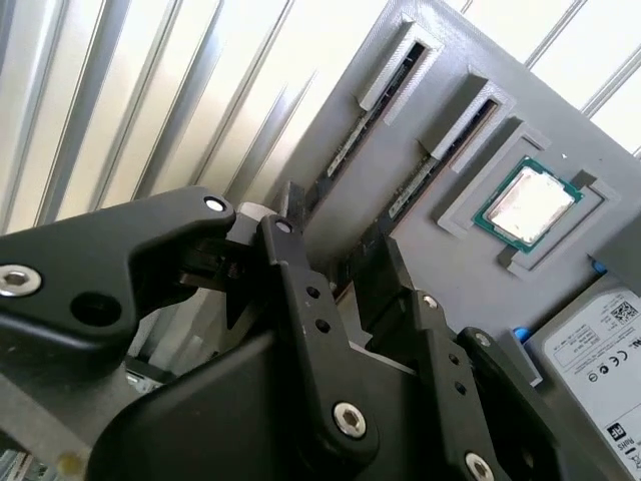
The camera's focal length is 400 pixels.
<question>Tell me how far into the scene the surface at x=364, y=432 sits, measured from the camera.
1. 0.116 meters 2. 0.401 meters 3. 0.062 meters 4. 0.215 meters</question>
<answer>3. 0.062 meters</answer>
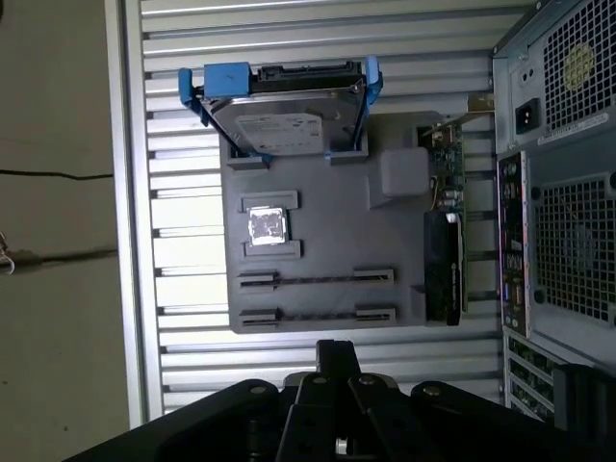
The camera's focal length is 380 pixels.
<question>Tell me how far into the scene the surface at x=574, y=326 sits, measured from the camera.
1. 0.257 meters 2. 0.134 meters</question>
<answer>1. 0.257 meters</answer>
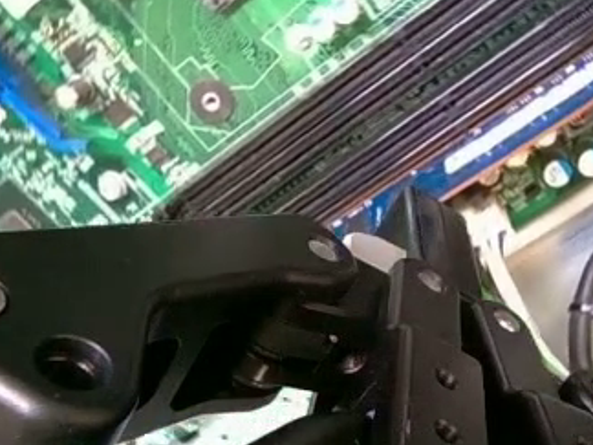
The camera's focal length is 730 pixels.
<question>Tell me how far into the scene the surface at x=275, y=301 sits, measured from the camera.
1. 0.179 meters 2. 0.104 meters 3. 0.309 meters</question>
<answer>2. 0.104 meters</answer>
